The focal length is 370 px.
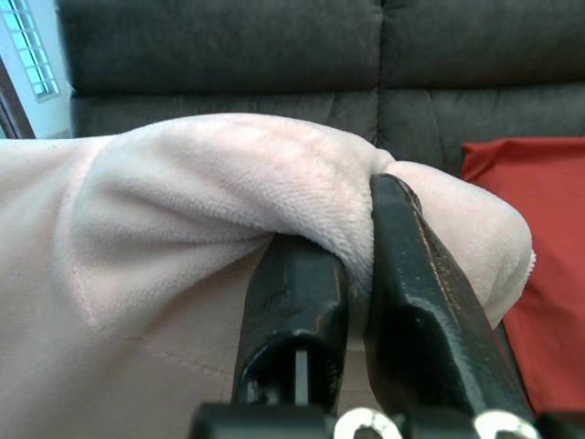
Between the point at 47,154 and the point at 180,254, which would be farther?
the point at 47,154

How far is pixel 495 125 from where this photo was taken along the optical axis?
2.504 ft

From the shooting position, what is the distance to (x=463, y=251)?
3.31 inches

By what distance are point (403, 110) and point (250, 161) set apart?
0.788 meters

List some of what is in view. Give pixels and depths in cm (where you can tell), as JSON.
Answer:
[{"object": "dark sofa", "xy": [219, 45], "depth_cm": 72.3}, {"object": "red pillow", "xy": [539, 183]}]

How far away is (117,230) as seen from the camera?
81mm

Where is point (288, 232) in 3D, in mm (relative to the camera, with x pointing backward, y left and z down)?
(-65, 1, 4)

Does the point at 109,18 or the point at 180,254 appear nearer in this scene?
the point at 180,254

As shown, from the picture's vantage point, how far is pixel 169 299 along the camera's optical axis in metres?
0.081

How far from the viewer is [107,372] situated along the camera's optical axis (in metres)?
0.094

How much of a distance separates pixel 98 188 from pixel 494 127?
840 millimetres

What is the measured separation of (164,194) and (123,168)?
0.65 inches

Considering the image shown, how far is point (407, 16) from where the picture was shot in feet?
2.385

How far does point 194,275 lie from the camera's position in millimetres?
77

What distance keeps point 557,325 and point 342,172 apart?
1.826 feet

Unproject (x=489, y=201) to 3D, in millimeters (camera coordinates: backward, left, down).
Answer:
(-92, -50, -2)

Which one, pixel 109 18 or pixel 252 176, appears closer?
pixel 252 176

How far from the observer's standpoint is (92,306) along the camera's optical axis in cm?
8.5
